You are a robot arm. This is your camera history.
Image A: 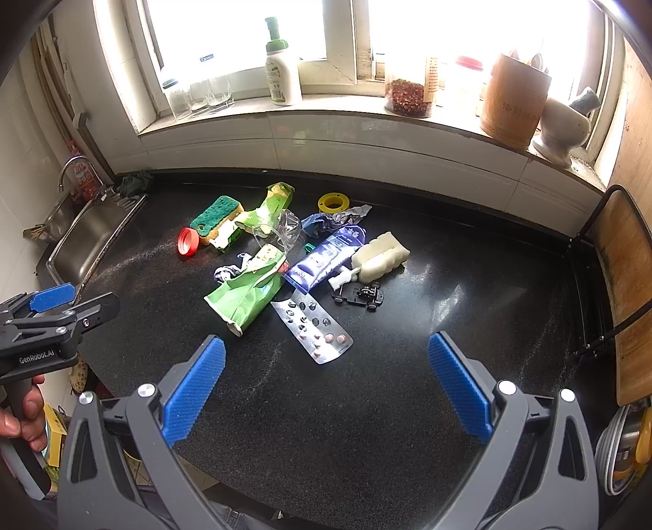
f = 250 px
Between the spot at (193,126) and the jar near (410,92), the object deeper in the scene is the spot at (193,126).
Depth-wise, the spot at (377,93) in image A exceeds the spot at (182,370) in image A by 29 centimeters.
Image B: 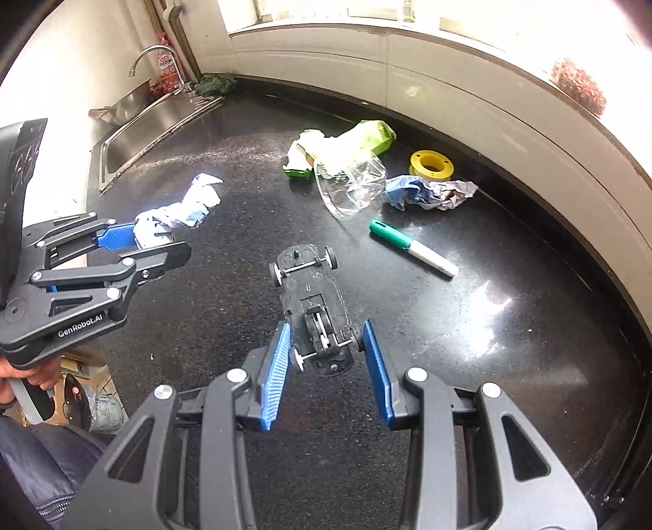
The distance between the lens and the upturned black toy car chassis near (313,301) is 13 centimeters.
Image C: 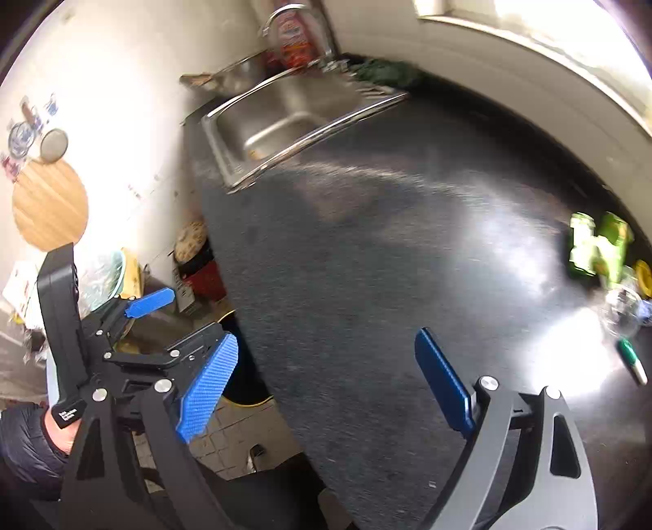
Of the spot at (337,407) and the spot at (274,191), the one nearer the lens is the spot at (337,407).
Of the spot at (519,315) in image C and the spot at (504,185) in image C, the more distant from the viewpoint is the spot at (504,185) in image C.
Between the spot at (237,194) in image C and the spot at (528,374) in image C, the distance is 47 centimeters.
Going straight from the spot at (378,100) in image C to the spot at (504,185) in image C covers 29 centimeters.
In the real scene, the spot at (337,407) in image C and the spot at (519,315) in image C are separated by 21 centimeters, point to point.
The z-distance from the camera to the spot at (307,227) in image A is 39 centimeters.
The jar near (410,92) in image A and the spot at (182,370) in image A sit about 42 centimeters from each other.
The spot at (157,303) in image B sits 25 centimeters from the camera.
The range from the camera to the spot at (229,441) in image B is 5 centimeters.
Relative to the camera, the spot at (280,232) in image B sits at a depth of 27 centimeters.
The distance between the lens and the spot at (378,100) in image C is 40 centimeters.
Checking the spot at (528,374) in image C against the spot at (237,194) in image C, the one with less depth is the spot at (528,374) in image C.
